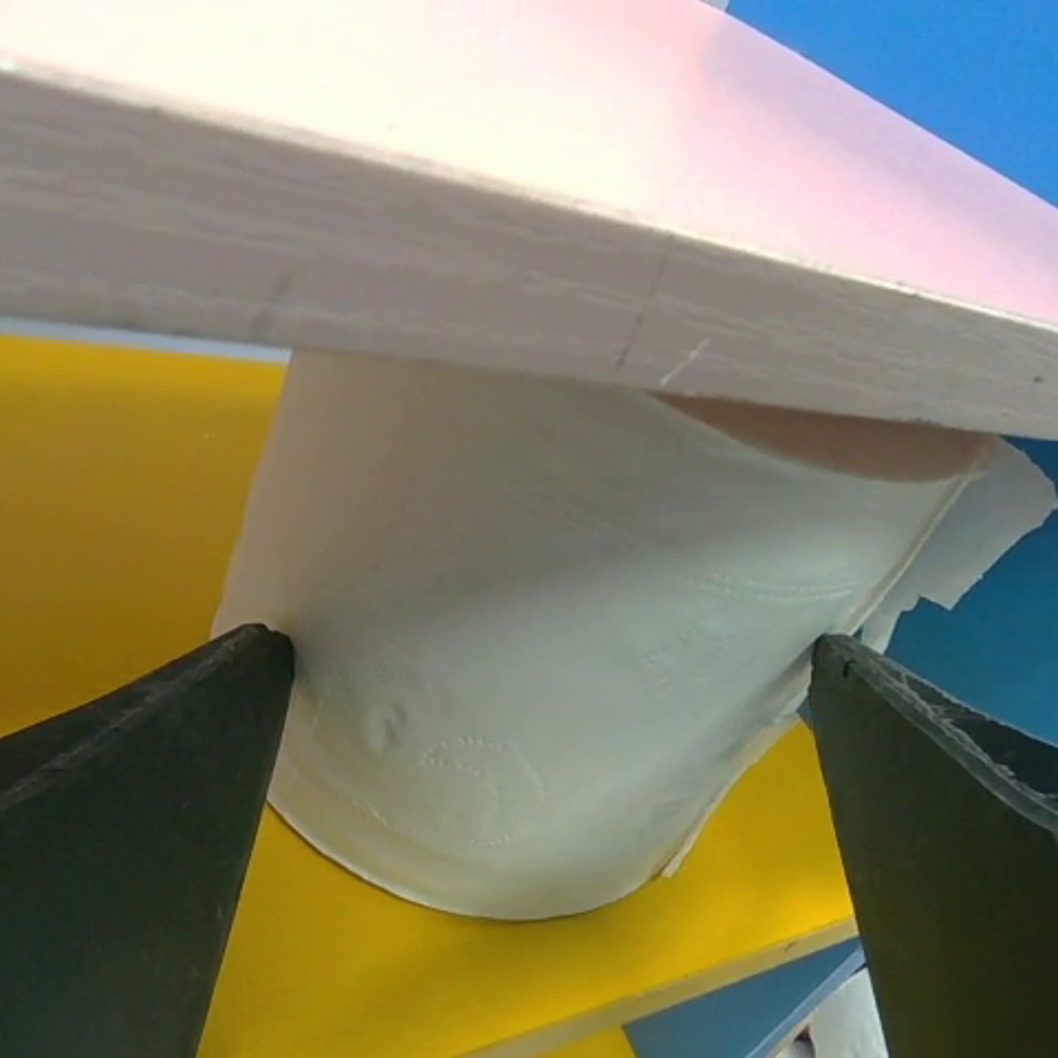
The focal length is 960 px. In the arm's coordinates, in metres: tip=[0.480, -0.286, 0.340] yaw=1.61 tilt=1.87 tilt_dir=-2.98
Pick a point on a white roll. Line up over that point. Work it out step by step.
White roll: at (552, 574)
Where the gripper would land: (444, 841)
Offset right in the image ≈ -0.009 m (measured in the arm's xy plane; from this camera angle, the point appears right of the landing spot)
Offset up in the image ≈ -0.022 m (measured in the arm's xy plane; from this camera angle, the point appears above the landing spot)
Image right, in the arm's axes = (cos(yaw), sin(yaw)) = (cos(1.61), sin(1.61)) = (-0.039, 0.999)
Image up, in the arm's axes = (-sin(yaw), cos(yaw)) = (-0.999, -0.039)
Move = offset right * image right + offset up * image up = -0.009 * (-0.039, 0.999) + (-0.022) * (-0.999, -0.039) = (0.022, -0.008) m
Goal = tip + move = (0.480, -0.286) + (0.022, -0.008) = (0.502, -0.294) m
Length of the move = sqrt(0.022^2 + (-0.008)^2) = 0.023 m
Lined up to begin with (within 0.02 m)? 0.023 >= 0.02, so no
